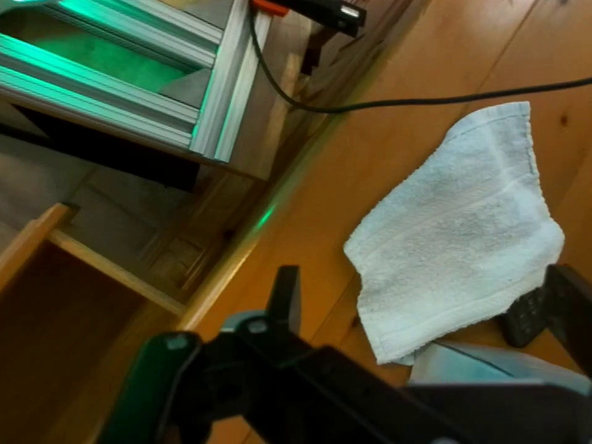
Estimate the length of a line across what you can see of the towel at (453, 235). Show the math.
Real size ≈ 13.7 cm
Opposite edges: (417, 168), (497, 315)
Size in the image = sqrt((497 - 417)^2 + (315 - 168)^2) = 167 px
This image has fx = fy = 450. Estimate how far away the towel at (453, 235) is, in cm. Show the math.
Depth = focal length * real size / size in the image = 450 * 13.7 / 167 = 36.9 cm
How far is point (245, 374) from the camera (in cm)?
11.4
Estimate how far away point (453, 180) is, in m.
0.365
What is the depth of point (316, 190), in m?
0.344
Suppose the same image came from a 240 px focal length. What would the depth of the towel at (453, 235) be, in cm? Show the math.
Depth = focal length * real size / size in the image = 240 * 13.7 / 167 = 19.7 cm
